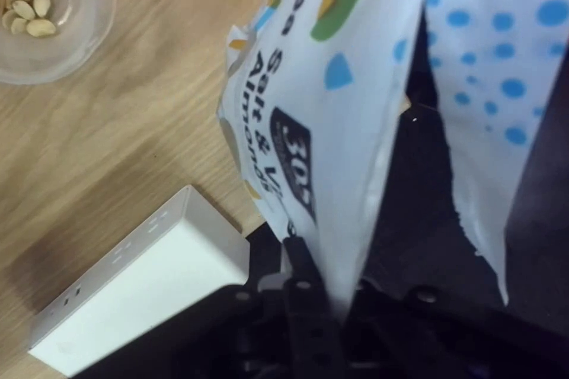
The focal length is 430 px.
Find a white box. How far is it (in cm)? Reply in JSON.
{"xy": [182, 256], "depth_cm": 31.4}
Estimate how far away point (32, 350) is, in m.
0.340
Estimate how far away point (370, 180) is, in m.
0.112
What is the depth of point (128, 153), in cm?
33.2
